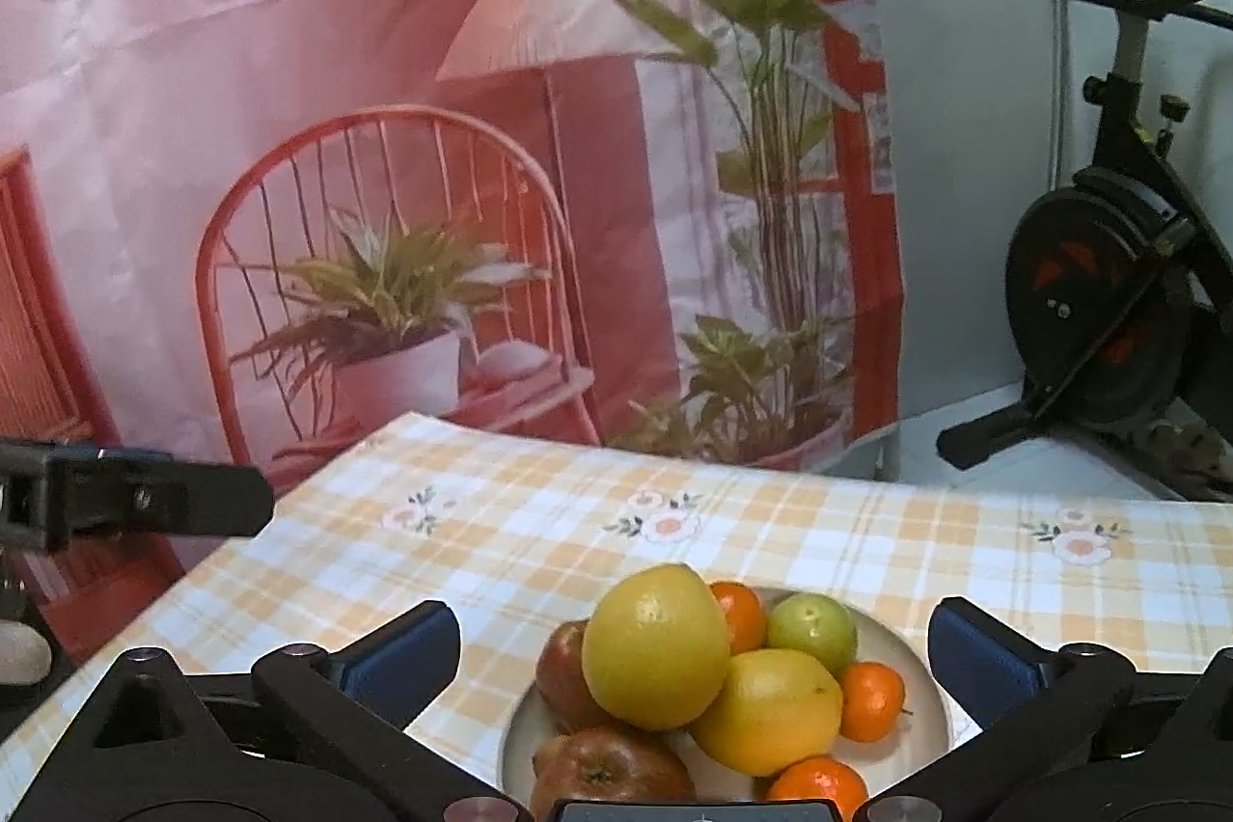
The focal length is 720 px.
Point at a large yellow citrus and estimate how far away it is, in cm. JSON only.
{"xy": [655, 643], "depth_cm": 24.7}
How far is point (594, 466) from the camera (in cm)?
56.0
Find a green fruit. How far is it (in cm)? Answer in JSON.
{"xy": [815, 625], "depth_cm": 30.9}
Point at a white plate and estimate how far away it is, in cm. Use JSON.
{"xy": [922, 733], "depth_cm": 28.2}
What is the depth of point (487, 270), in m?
0.727
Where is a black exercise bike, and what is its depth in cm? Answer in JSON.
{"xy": [1115, 333], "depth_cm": 113.4}
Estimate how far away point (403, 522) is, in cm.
51.6
